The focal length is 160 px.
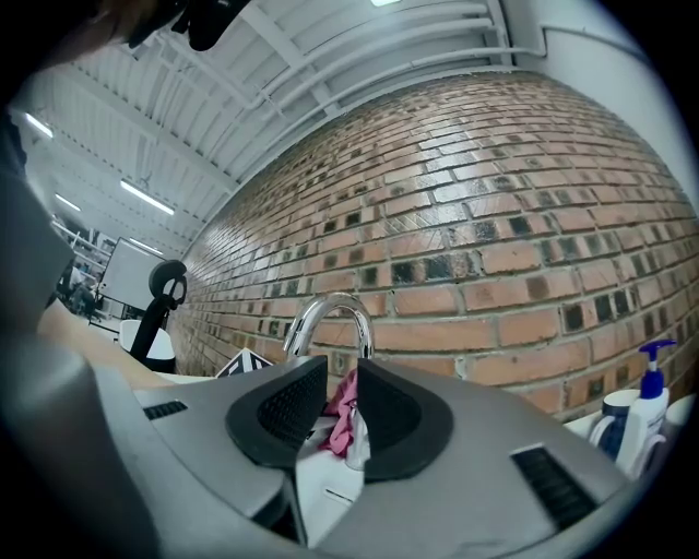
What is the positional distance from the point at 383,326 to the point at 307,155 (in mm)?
1017

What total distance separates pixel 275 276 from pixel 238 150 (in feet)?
6.70

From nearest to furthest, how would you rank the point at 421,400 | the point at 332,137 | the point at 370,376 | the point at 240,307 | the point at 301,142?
the point at 421,400, the point at 370,376, the point at 240,307, the point at 332,137, the point at 301,142

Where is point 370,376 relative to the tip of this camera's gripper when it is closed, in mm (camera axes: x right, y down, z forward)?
(22, 6, -18)

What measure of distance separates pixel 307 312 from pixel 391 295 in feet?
0.67

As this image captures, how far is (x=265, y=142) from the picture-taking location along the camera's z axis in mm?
1417

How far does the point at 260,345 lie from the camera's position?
18.10 inches

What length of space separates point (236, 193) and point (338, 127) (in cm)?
141.1

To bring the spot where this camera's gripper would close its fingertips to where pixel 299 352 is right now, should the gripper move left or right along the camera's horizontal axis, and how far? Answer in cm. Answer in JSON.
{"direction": "left", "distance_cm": 3.6}

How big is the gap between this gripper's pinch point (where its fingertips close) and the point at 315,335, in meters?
0.29

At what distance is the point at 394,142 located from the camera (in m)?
0.49

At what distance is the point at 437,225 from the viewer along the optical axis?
0.31 meters

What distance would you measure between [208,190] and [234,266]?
2.32m

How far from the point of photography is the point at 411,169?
0.40m

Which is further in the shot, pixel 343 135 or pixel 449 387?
pixel 343 135

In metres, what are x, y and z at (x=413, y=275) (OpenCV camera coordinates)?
(0.132, -0.003, 0.307)

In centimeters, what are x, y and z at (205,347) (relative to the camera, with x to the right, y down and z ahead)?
(-75.1, 37.9, 68.7)

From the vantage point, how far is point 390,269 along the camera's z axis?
0.34 meters

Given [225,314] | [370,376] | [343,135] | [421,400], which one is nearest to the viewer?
[421,400]

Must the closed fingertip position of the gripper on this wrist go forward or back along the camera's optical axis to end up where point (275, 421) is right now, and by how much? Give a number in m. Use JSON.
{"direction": "back", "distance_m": 0.053}

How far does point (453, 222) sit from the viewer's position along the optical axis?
29.7 cm

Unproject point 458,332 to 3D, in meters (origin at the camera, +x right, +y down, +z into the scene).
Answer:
(0.186, 0.091, 0.234)

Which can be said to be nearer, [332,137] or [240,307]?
[240,307]

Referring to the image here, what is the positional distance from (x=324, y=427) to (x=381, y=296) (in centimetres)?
24.6

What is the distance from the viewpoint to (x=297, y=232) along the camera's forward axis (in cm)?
56.2

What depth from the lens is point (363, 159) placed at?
1.743 ft

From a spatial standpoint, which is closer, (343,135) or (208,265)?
(343,135)
